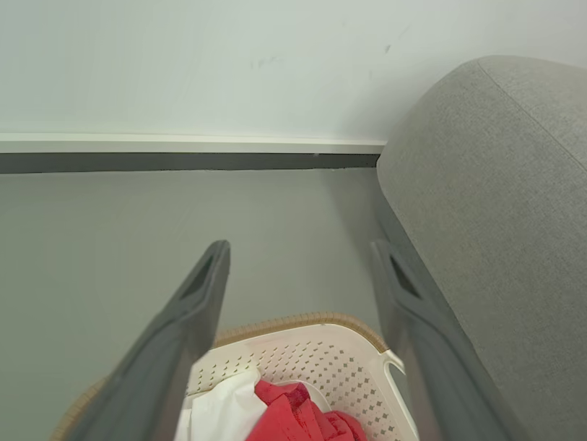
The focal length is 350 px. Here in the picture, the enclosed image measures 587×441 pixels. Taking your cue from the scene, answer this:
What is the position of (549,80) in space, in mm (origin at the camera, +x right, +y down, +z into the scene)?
(294, -161, 395)

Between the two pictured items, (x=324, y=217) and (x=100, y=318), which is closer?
(x=100, y=318)

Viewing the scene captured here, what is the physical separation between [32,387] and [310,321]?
30.7cm

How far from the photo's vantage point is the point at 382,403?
339 millimetres

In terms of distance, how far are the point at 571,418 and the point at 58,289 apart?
0.58 metres

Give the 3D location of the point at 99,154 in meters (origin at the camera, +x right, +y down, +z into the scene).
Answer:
(-0.293, -0.100, 0.531)

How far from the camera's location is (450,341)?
75 mm

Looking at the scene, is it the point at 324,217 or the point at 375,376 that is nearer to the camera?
the point at 375,376

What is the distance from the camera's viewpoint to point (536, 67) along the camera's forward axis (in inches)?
16.27

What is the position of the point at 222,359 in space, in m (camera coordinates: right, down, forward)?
(-0.067, 0.132, 0.323)

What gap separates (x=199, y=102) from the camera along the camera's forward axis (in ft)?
1.70

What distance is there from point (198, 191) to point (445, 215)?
0.38 m

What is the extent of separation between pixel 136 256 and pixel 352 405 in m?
0.34

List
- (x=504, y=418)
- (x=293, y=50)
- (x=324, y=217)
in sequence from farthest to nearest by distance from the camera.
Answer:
(x=324, y=217) → (x=293, y=50) → (x=504, y=418)

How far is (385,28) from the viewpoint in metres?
0.52

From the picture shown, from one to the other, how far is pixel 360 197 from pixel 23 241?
54.7 centimetres

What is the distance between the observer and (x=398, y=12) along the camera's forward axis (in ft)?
1.65

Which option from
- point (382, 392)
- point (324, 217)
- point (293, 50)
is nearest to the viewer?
point (382, 392)

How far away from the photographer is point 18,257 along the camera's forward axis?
0.43 metres

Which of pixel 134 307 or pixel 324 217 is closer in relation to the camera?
pixel 134 307

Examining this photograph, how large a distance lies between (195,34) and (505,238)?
1.440 feet

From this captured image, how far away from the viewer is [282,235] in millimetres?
580

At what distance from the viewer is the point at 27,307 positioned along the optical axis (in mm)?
400
